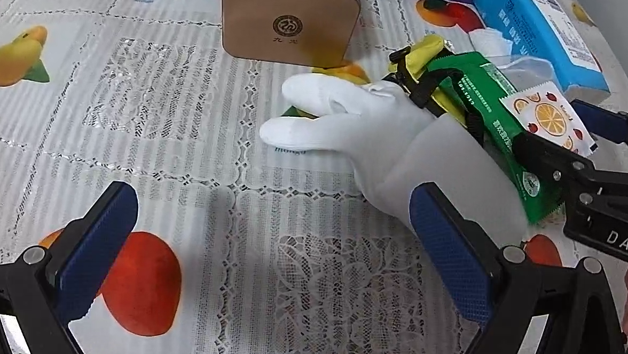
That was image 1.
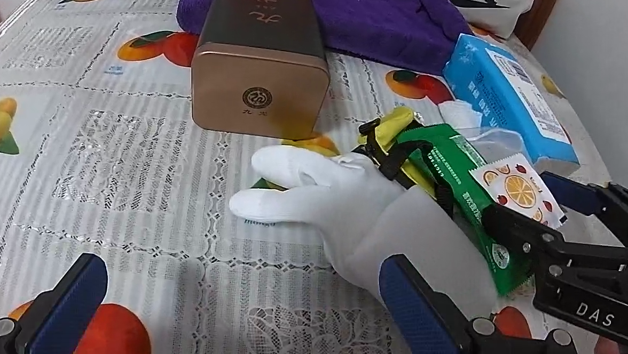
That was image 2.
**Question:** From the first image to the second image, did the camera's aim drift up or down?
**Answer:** up

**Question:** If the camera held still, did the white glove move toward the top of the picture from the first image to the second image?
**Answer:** no

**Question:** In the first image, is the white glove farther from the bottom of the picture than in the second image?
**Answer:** yes

